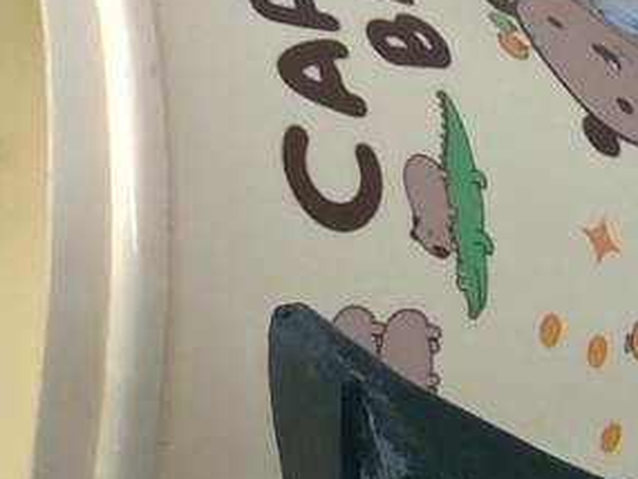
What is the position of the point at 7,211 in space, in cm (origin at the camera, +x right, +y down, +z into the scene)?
(-11.5, -1.0, 34.8)

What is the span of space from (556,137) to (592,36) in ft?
0.137

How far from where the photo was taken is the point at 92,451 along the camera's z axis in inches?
6.23

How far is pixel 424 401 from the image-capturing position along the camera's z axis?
4.18 inches

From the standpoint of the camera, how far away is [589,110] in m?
0.234

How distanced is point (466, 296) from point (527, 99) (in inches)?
1.98

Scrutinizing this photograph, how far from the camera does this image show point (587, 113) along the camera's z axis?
233mm

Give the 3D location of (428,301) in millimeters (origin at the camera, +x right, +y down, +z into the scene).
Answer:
(19, 12, 193)

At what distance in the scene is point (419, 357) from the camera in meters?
0.190

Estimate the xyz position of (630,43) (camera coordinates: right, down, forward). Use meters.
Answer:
(0.074, -0.049, 0.261)

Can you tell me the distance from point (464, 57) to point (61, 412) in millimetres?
118

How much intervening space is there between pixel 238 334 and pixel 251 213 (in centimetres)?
2.1

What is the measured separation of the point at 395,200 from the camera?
193mm

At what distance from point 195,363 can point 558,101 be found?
0.110 meters

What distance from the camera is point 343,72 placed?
19.6 cm

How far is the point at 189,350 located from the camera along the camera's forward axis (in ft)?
0.538

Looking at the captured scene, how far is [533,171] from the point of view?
217mm
